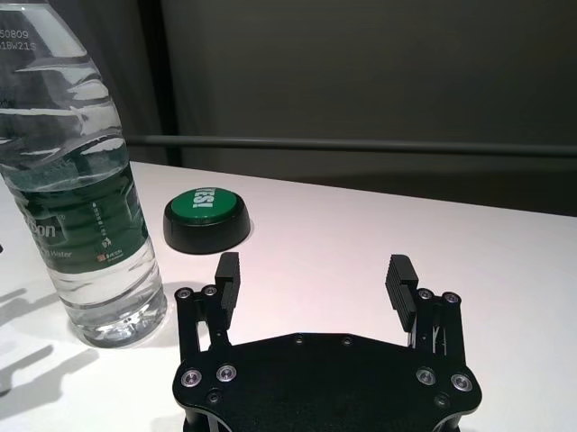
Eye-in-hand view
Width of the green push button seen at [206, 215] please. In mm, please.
83 mm
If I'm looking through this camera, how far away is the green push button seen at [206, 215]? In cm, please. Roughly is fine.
33 cm
